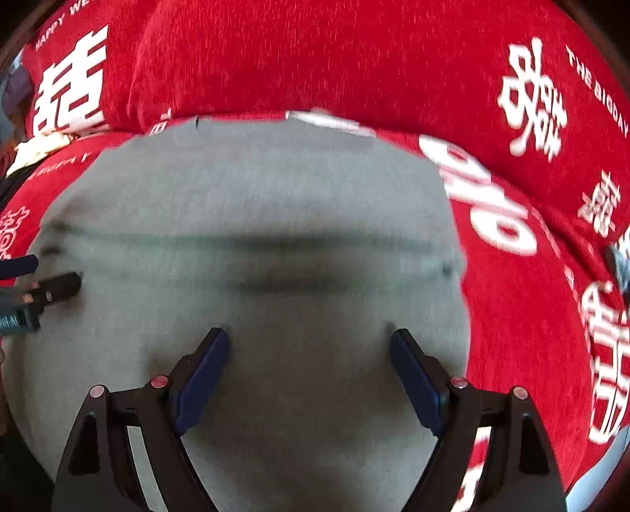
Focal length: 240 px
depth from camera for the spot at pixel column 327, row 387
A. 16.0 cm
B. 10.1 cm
B
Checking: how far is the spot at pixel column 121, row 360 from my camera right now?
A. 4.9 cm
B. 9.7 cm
B
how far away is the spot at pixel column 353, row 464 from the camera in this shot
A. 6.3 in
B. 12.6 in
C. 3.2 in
C
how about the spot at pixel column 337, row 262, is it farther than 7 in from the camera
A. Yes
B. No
B
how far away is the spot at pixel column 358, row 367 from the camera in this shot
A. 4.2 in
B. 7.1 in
A
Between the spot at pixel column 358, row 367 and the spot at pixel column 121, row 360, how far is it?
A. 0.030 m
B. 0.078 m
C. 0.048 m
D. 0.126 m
D
